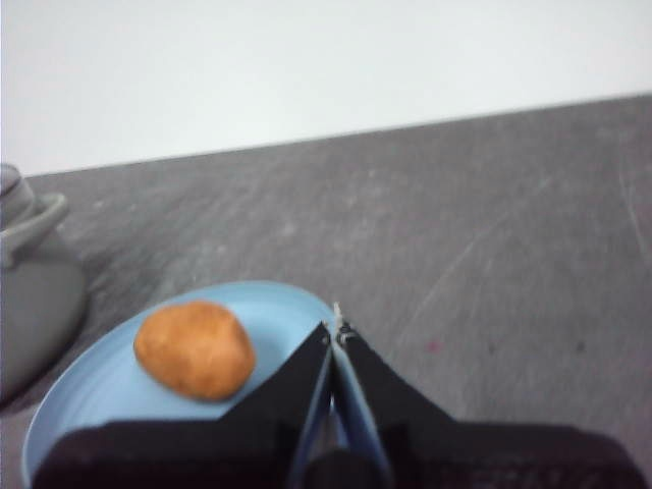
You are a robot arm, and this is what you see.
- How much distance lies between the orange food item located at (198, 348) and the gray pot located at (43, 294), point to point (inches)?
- Approximately 6.2 inches.
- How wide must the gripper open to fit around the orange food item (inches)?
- Close to 3.2 inches.
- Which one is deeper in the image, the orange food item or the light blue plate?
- The light blue plate is further.
